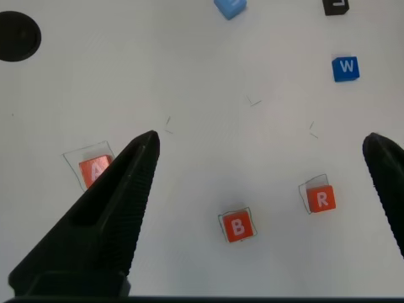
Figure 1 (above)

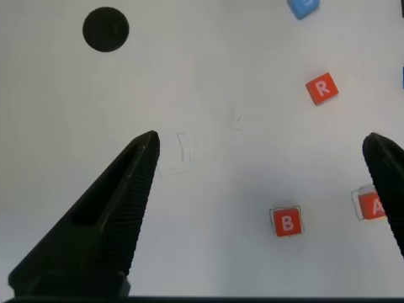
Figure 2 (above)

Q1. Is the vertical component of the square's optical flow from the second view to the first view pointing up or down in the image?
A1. up

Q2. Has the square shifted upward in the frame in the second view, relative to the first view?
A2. no

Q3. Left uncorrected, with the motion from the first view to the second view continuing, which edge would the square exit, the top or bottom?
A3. bottom

